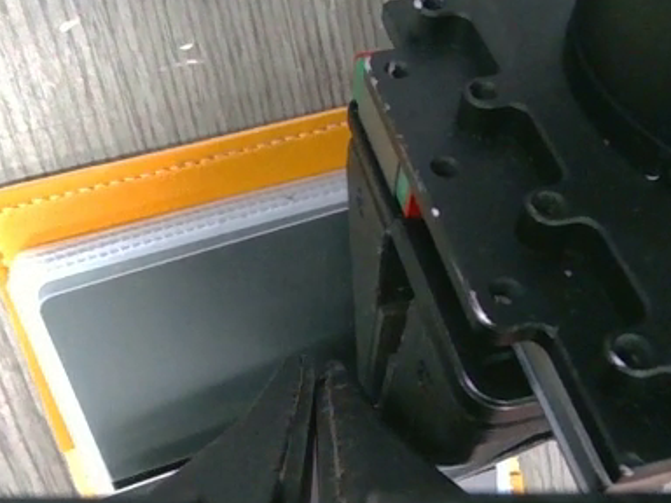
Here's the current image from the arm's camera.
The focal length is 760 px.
**what is distance of point (269, 107) to the camera
A rough figure will do. Say it as you would aloud.**
sixteen centimetres

**Compute the depth difference, point (451, 98) minus point (626, 439). A rough figure will do. Say it as you would aloud.**
three centimetres

**Based on this photo, what's the distance between point (269, 107) and point (570, 243)? A rough figure will do. Say it as you would aloud.**
eight centimetres

**Could you figure out which of point (570, 243) and point (421, 430) is farther away?**
point (421, 430)

**does the camera sit more than 10 centimetres from point (109, 330)
Return a boolean.**
true

**Camera distance of point (215, 323)? A rough figure will do. Say it as you would aloud.**
fifteen centimetres

